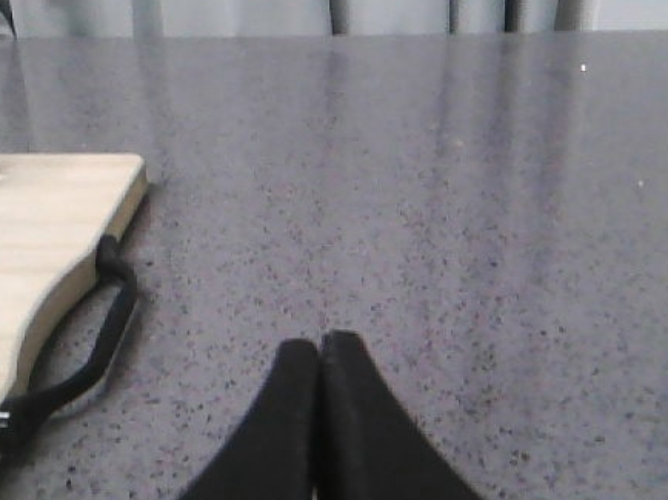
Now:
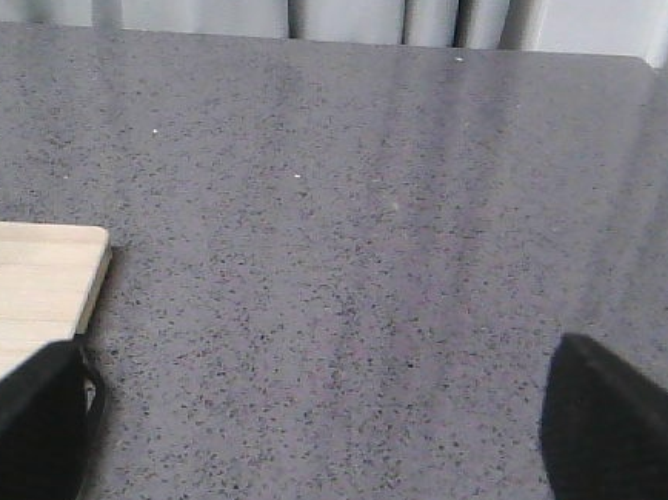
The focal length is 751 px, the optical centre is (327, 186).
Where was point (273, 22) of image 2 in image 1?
[315, 22]
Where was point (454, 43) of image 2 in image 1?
[506, 30]
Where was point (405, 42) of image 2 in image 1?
[454, 31]
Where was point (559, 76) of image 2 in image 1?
[623, 48]
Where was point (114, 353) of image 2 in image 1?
[149, 264]
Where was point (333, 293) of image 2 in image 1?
[396, 209]
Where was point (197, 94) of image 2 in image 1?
[239, 75]
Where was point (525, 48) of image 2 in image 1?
[583, 28]
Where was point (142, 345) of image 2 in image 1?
[181, 256]
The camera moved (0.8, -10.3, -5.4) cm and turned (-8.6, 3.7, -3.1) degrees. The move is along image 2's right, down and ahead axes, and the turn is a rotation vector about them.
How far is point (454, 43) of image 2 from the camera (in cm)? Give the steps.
In image 1: (506, 30)
Lens distortion: small
Without the rotation = (506, 30) rotated by (8.6, -3.7, 3.1) degrees = (473, -80)
Disparity in y = -80 - 43 = -123 px
Pixels from centre = -80 - 186 = -266 px
Depth = (focal length × move down - pixels from centre × move ahead) / disparity = (751 × (-10.3) - (-266) × (-5.4)) / (-123) = (-7735.3 - 1436.4) / (-123) = -9171.7 / (-123) = 74.6 cm
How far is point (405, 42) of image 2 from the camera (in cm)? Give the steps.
In image 1: (454, 31)
Lens distortion: small
Without the rotation = (454, 31) rotated by (8.6, -3.7, 3.1) degrees = (420, -83)
Disparity in y = -83 - 42 = -125 px
Pixels from centre = -83 - 186 = -269 px
Depth = (focal length × move down - pixels from centre × move ahead) / disparity = (751 × (-10.3) - (-269) × (-5.4)) / (-125) = (-7735.3 - 1452.6) / (-125) = -9187.9 / (-125) = 73.5 cm
